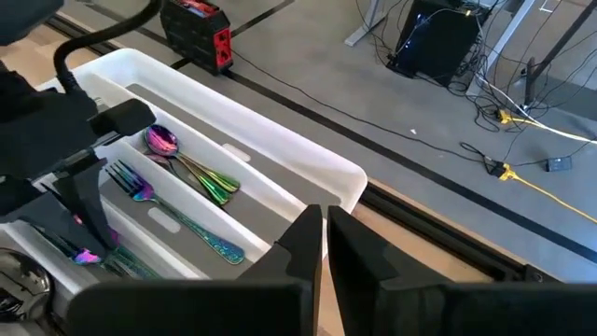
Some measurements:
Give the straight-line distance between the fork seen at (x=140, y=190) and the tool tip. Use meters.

0.283 m

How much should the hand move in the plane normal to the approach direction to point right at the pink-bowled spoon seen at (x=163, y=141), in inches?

6.7 in to the left; 1.7 in down

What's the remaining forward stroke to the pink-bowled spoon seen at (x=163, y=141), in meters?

0.252 m

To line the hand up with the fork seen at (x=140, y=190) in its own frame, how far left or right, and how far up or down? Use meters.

0.180 m to the left; 0.083 m down

